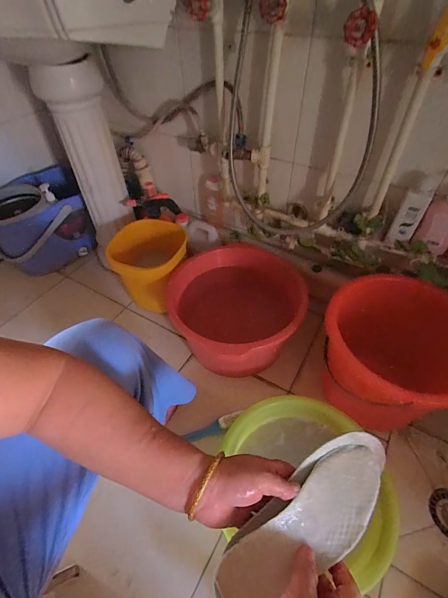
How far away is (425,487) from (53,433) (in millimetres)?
784

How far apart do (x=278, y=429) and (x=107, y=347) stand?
1.630ft

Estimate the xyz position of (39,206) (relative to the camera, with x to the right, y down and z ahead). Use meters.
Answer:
(-0.624, -0.311, 1.028)

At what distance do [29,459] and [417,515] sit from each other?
752 mm

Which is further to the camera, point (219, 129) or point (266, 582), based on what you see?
point (219, 129)

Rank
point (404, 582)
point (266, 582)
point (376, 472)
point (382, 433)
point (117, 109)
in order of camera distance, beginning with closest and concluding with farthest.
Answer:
point (266, 582), point (376, 472), point (404, 582), point (382, 433), point (117, 109)

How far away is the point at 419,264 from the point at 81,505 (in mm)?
790

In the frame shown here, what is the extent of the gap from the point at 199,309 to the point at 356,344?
48.2cm

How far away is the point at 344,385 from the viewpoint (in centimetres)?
64.4

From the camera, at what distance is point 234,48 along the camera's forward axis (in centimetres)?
63.0

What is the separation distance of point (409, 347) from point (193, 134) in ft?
2.53

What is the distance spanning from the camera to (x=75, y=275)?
3.859 feet

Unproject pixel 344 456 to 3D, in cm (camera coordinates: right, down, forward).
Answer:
(14.0, 18.3, 35.3)

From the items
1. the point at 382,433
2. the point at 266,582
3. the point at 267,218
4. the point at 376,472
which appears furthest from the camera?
the point at 267,218

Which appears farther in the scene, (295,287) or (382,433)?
(295,287)

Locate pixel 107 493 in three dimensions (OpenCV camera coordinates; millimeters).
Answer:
(-253, 421, 660)

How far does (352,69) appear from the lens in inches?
21.62

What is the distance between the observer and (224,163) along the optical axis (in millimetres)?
826

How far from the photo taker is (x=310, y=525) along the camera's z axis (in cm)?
31.2

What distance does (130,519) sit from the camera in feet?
2.12

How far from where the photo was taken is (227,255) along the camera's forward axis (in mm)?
927

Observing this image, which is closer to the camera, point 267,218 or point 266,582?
point 266,582

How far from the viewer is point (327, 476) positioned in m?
0.34
